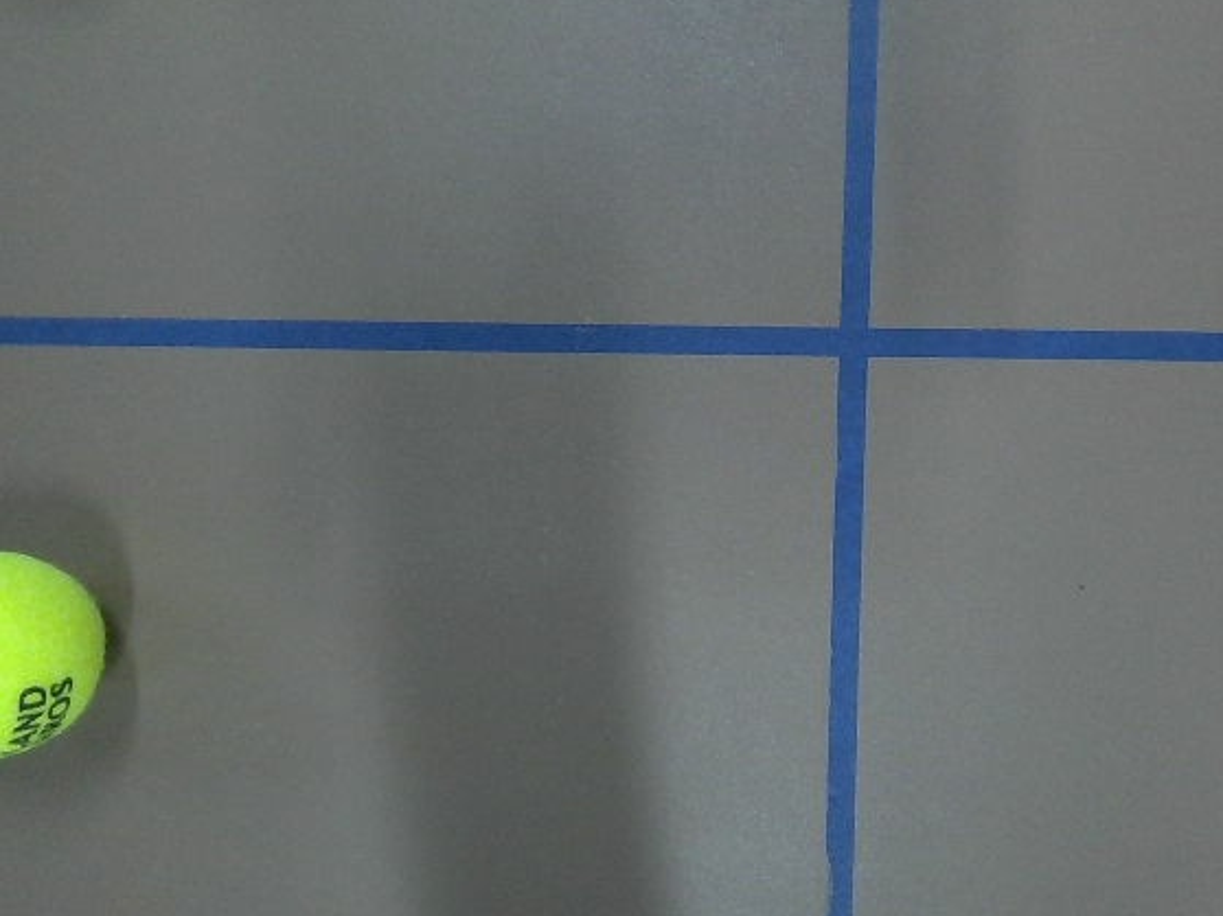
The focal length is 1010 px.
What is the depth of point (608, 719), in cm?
36.2
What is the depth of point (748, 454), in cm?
35.6
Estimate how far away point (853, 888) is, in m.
0.363
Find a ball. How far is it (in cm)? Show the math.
Pixel: (51, 619)
Opposite edges: (52, 566), (52, 737)
Size in the image = 737 - 566 = 171 px
True size ~ 5.6 cm
Depth = focal length * true size / size in the image = 1010 * 5.6 / 171 = 33.1 cm
